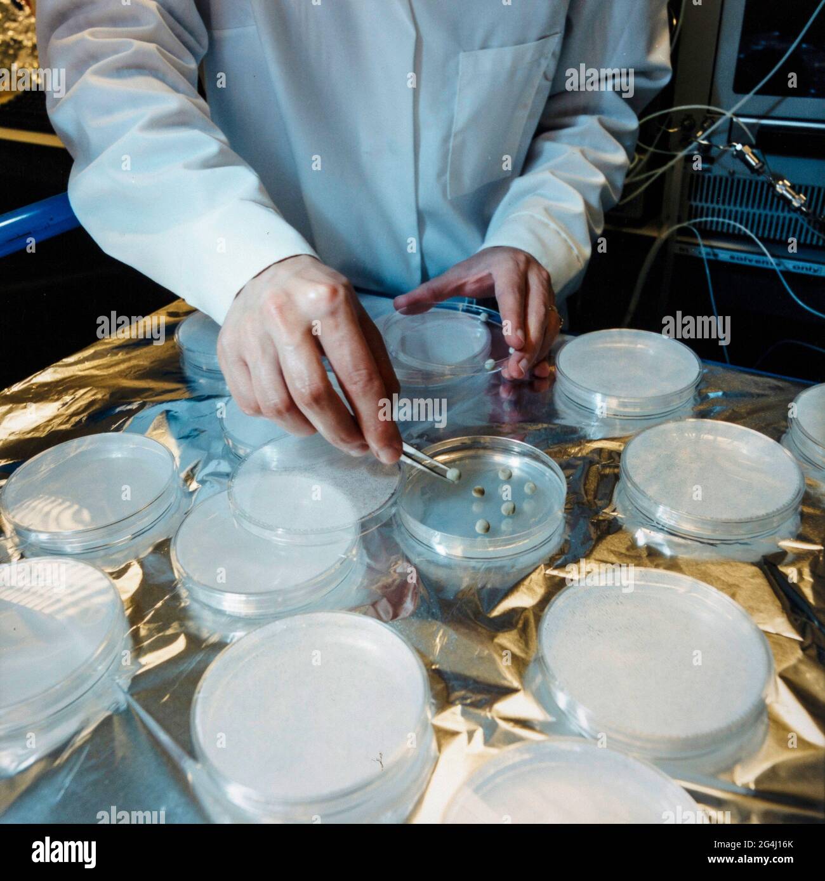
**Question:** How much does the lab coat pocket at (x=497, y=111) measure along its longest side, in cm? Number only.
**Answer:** 13.2

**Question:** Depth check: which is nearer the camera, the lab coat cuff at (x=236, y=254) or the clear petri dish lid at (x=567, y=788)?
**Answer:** clear petri dish lid

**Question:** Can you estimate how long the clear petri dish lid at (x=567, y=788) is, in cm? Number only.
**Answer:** 9.4

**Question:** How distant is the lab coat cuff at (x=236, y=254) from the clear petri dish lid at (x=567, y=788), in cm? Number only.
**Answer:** 33.8

